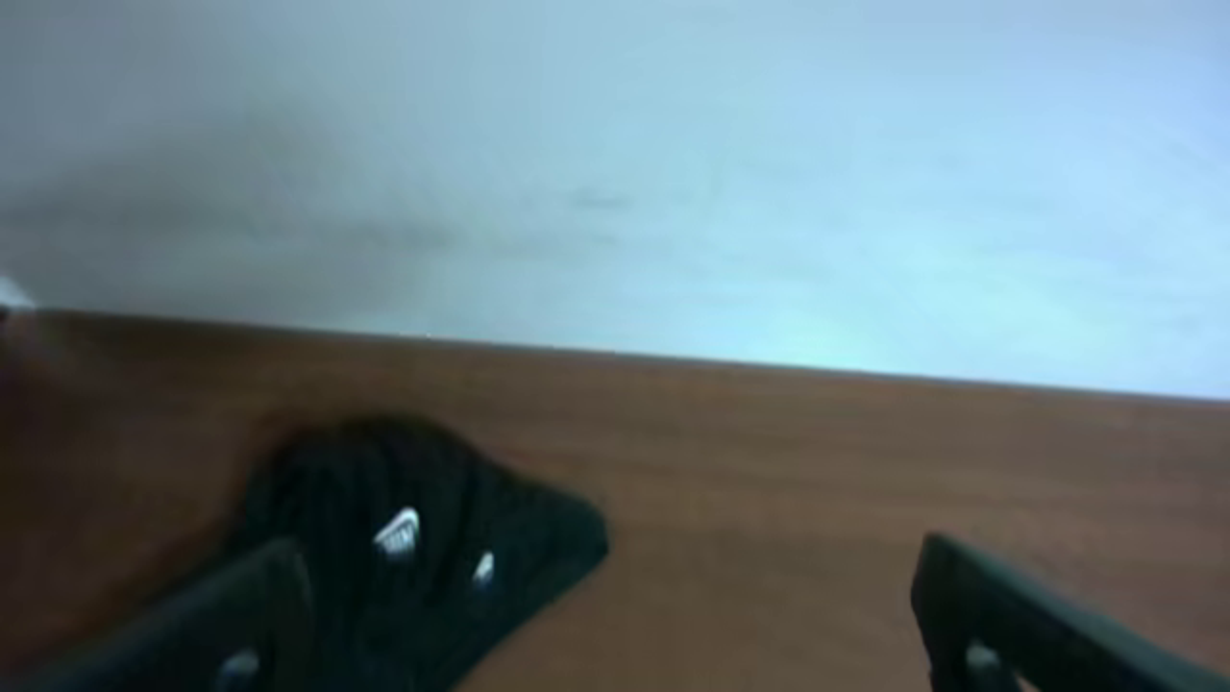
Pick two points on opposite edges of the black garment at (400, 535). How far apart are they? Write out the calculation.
True span ≈ 19.1 cm
Opposite edges: (314, 430), (491, 646)
Apparent span = √((491 - 314)² + (646 - 430)²) = 279 px
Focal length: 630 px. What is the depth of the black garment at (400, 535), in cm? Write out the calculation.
Depth = focal length × true span / apparent span = 630 × 19.1 / 279 = 43.1 cm
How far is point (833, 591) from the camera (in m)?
0.434
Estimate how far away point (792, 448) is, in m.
0.497
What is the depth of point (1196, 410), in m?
0.534
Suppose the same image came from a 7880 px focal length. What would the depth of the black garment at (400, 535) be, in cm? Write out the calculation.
Depth = focal length × true span / apparent span = 7880 × 19.1 / 279 = 539.5 cm
